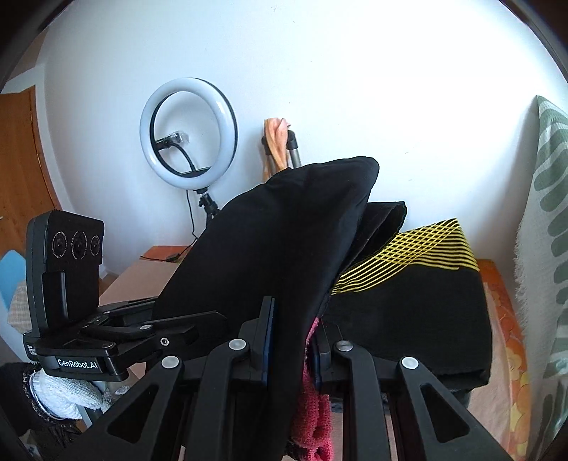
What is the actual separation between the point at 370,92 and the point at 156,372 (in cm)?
43.0

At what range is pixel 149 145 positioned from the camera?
389 millimetres

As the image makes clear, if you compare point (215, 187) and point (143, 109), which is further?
point (215, 187)

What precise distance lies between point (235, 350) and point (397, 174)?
403 mm

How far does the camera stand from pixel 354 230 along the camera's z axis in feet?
0.424

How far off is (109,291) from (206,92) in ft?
2.378

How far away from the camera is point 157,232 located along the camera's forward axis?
27.95 inches

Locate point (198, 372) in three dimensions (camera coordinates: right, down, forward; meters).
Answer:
(-0.032, 0.047, 0.066)

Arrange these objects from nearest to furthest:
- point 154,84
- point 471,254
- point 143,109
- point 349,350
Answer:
point 349,350
point 471,254
point 143,109
point 154,84

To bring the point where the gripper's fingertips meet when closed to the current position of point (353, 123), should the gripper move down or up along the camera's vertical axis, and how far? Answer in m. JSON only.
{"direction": "up", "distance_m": 0.255}

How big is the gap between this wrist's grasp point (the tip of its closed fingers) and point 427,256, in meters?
0.239

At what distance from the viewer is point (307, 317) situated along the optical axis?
99 mm

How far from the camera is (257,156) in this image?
428 mm

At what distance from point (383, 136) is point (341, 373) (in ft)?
1.265

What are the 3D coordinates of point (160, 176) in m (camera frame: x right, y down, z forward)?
(-0.286, -0.160, 0.425)

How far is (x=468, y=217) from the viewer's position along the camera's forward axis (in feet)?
1.106

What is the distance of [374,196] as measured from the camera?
39.9 cm

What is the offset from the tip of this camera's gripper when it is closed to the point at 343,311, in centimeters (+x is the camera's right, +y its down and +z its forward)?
(7.2, 4.7, 12.8)

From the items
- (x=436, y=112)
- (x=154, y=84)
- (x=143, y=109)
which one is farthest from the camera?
(x=154, y=84)

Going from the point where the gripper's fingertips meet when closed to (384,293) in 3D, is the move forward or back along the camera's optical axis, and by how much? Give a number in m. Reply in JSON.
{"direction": "forward", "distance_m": 0.134}

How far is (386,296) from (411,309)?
0.043 metres

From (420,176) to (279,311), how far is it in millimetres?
384

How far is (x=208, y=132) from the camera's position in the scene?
1.386 feet

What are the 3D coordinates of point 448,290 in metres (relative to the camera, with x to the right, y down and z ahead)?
(0.194, 0.054, 0.201)

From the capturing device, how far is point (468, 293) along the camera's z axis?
178 mm

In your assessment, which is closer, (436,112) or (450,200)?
(436,112)

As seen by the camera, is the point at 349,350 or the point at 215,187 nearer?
the point at 349,350
